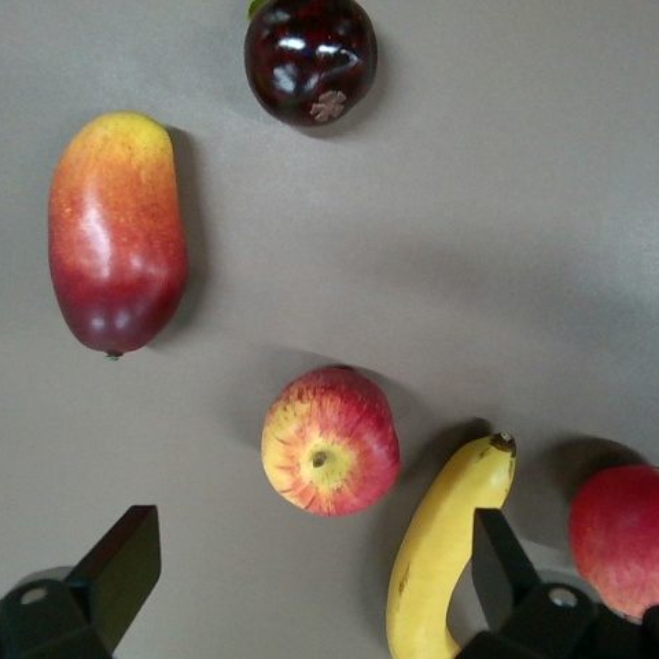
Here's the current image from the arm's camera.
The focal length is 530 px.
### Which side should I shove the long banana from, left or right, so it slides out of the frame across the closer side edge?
Left.

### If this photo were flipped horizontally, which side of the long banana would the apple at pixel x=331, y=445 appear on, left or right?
Right.

